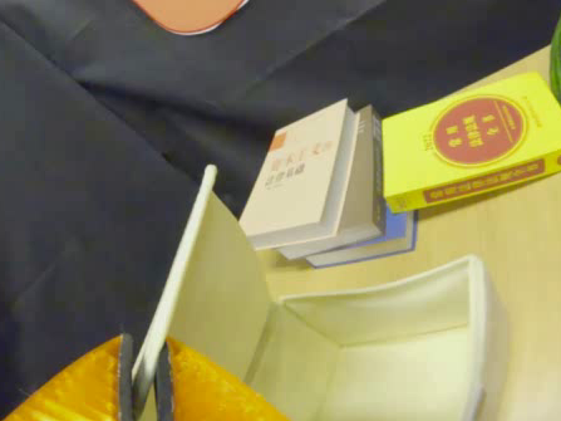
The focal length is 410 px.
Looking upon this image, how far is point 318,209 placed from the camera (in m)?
0.55

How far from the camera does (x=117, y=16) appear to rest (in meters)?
0.80

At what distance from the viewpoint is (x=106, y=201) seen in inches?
35.92

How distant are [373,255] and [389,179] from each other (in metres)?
0.12

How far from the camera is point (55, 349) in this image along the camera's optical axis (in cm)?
76.3

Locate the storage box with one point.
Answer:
(478, 352)

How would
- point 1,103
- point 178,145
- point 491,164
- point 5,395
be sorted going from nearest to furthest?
point 491,164 < point 5,395 < point 1,103 < point 178,145

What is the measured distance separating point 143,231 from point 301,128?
50.1cm

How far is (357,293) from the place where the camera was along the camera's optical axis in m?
0.34

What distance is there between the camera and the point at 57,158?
84.7 cm

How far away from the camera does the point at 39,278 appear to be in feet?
2.52

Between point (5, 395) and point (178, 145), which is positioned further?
point (178, 145)

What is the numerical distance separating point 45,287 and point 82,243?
0.489 ft

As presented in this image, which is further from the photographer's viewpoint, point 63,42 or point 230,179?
point 230,179

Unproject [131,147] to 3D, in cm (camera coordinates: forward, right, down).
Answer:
(98.8, -38.5, -18.5)

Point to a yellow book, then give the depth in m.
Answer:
[478, 141], 0.504 m

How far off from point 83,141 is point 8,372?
2.224 ft

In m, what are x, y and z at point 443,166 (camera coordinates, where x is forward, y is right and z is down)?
(0.513, 0.225, -0.058)

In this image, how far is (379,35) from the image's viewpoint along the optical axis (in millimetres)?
728
